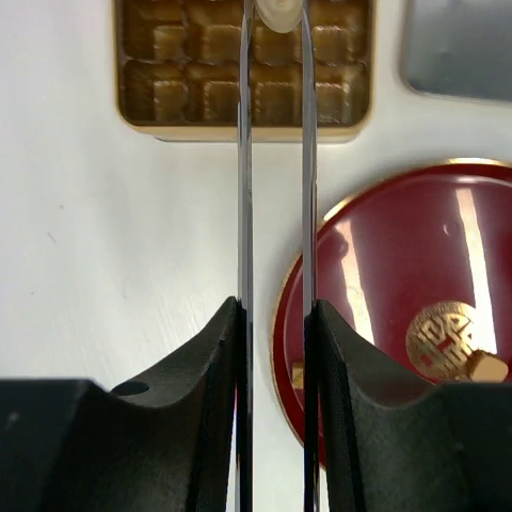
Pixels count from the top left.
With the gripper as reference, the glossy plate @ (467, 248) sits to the right.
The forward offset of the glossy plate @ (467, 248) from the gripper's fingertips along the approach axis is 6 inches.
